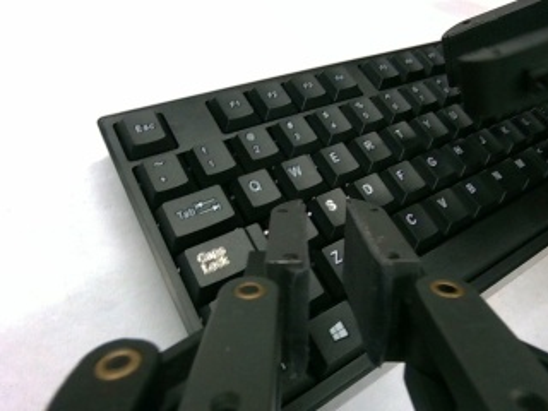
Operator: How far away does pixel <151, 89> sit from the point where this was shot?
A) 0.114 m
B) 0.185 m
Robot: B
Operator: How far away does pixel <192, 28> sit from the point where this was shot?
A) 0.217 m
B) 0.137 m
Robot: A
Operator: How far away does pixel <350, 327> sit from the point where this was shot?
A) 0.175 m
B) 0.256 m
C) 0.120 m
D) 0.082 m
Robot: C
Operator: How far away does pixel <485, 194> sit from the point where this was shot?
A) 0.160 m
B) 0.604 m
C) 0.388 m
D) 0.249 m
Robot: A
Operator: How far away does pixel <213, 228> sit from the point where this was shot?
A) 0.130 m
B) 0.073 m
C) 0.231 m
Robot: A
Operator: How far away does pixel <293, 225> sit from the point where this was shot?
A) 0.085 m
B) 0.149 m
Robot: A
